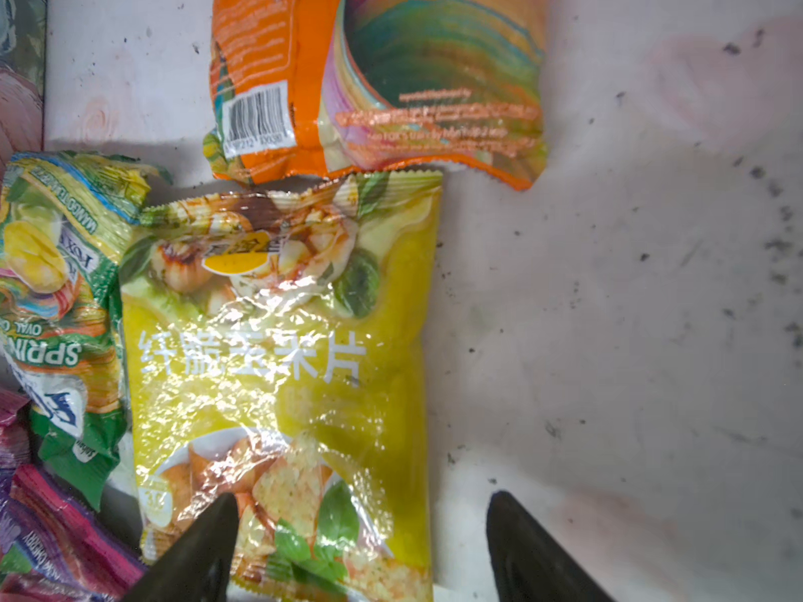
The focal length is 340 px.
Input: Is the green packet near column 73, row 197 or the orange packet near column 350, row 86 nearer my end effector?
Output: the orange packet
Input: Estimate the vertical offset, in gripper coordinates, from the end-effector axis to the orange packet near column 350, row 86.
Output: up 9.9 centimeters
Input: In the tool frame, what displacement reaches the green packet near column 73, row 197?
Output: left 13.4 centimeters, up 6.4 centimeters, forward 9.5 centimeters
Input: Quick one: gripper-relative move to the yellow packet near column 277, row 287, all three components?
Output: left 2.9 centimeters, up 4.7 centimeters, forward 3.8 centimeters
